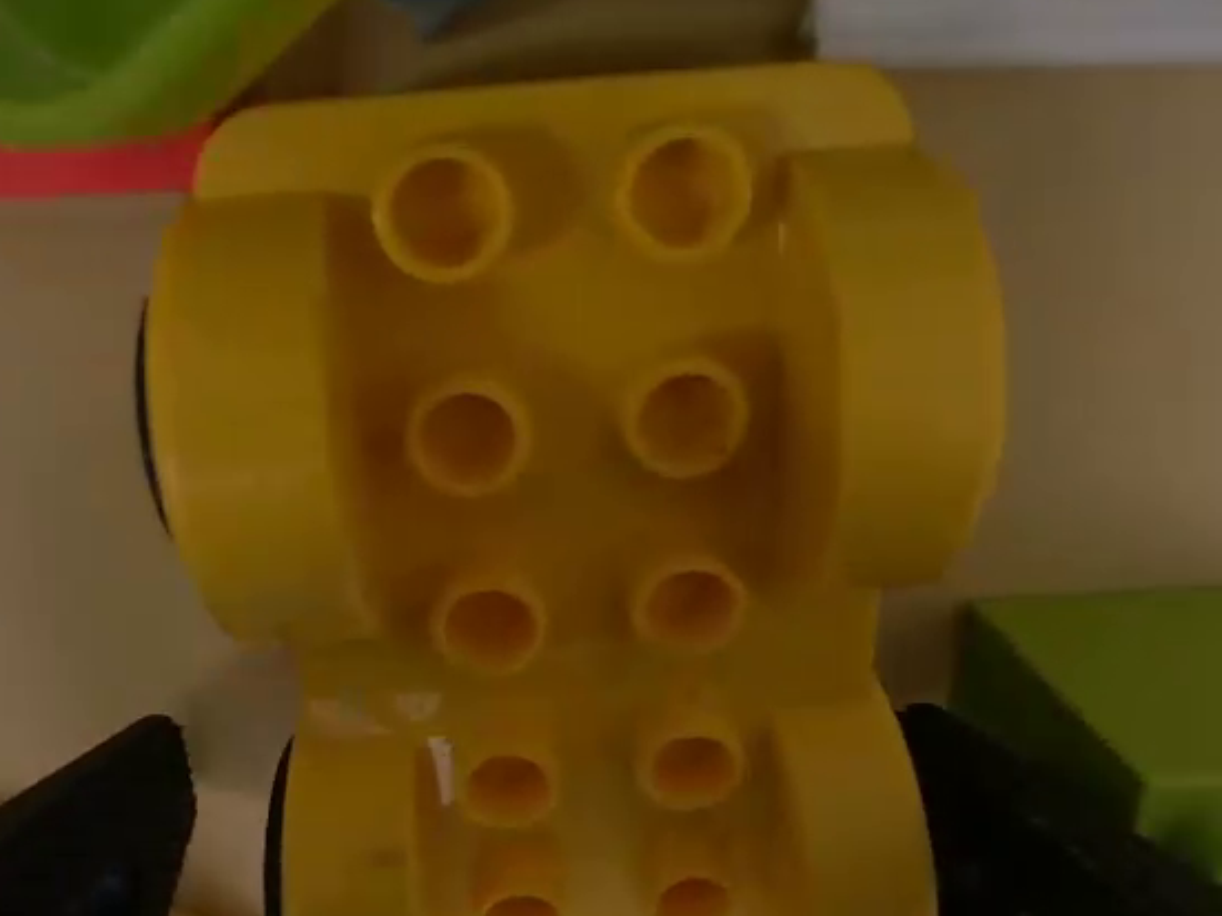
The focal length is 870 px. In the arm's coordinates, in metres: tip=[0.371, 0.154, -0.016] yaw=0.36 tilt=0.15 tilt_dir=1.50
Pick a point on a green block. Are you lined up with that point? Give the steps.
Green block: pixel (1116, 682)
Where the gripper would land: (540, 759)
Offset right in the image ≈ 0.054 m
Offset up in the image ≈ 0.016 m
Image right, in the arm's axes = (cos(yaw), sin(yaw)) = (cos(0.36), sin(0.36)) = (0.936, 0.352)
Image up, in the arm's axes = (-sin(yaw), cos(yaw)) = (-0.352, 0.936)
Move = offset right · image right + offset up · image up = 0.054 · (0.936, 0.352) + 0.016 · (-0.352, 0.936) = (0.045, 0.034) m
New position = tip + move = (0.371, 0.154) + (0.045, 0.034) = (0.416, 0.188) m
Length of the move = √(0.045² + 0.034²) = 0.056 m
Lined up (within 0.02 m)? 0.056 ≥ 0.02, so no
